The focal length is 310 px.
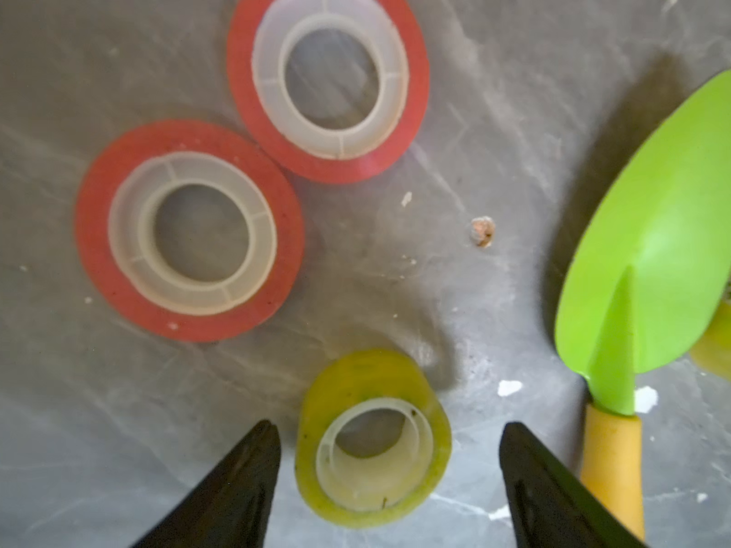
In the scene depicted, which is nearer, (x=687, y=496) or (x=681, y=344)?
(x=681, y=344)

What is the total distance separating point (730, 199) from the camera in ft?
0.322

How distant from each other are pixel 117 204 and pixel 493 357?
4.86 inches

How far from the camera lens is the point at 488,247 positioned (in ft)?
0.340

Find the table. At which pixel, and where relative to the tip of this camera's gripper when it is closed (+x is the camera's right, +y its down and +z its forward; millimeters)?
[39,403], offset (-99, -14, -2)

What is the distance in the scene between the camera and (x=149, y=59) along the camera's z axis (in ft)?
0.264

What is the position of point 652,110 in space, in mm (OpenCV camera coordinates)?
(103, -55, 102)

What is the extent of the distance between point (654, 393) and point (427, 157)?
0.141m

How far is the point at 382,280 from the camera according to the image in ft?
0.331

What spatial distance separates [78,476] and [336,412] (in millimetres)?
82

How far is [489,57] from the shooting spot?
0.299ft

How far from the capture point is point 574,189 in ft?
0.339

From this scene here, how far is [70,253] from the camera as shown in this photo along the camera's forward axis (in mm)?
87

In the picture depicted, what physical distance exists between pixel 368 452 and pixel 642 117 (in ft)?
0.490

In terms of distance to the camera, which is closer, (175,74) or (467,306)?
(175,74)

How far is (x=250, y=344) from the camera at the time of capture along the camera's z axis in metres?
0.099

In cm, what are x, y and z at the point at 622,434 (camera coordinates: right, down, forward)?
(9.6, 5.6, 10.9)

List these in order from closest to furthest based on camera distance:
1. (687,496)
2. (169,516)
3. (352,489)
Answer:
(169,516) → (352,489) → (687,496)
